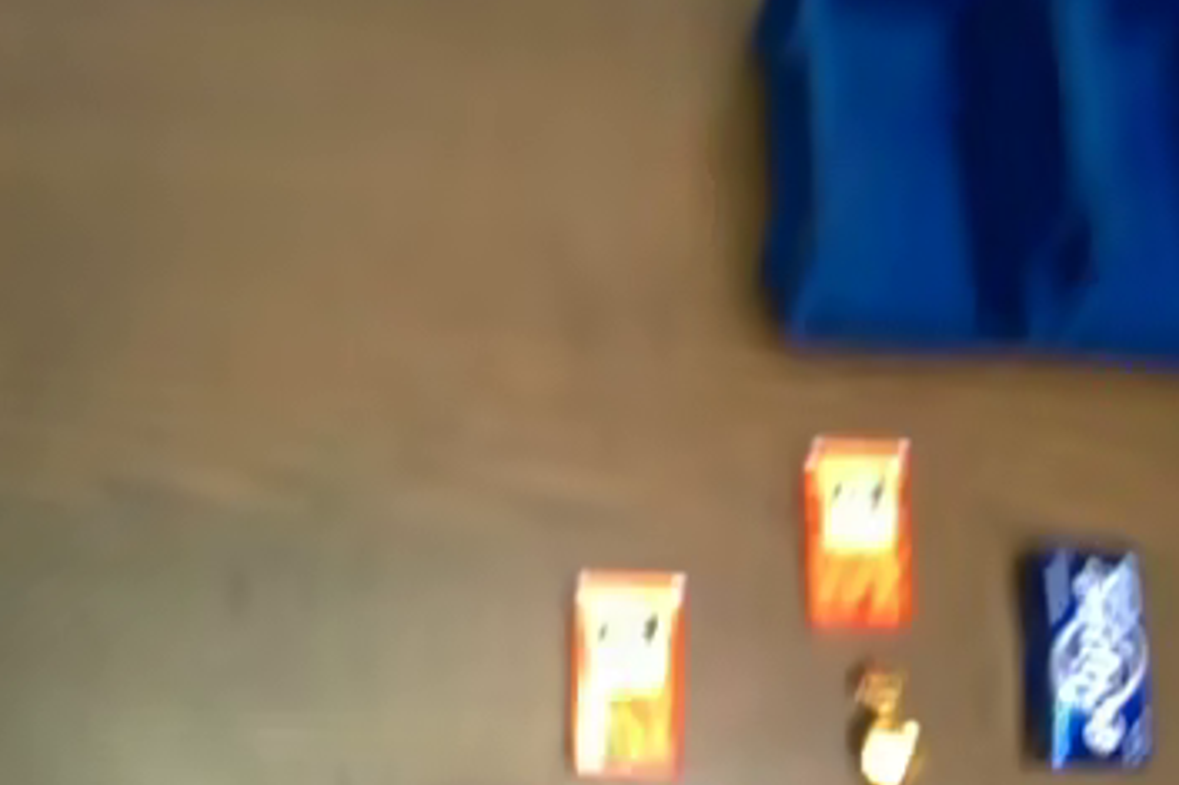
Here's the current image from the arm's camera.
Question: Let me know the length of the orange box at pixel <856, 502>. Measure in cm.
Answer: around 7.1 centimeters

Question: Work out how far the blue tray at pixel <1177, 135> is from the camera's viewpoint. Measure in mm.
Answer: around 452 millimeters

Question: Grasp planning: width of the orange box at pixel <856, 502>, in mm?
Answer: around 39 millimeters

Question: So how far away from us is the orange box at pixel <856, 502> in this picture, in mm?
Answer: around 402 millimeters

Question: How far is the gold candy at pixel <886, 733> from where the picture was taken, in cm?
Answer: around 37.7 centimeters

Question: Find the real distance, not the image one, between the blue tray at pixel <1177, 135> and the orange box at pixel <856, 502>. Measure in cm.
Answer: around 21.9 centimeters

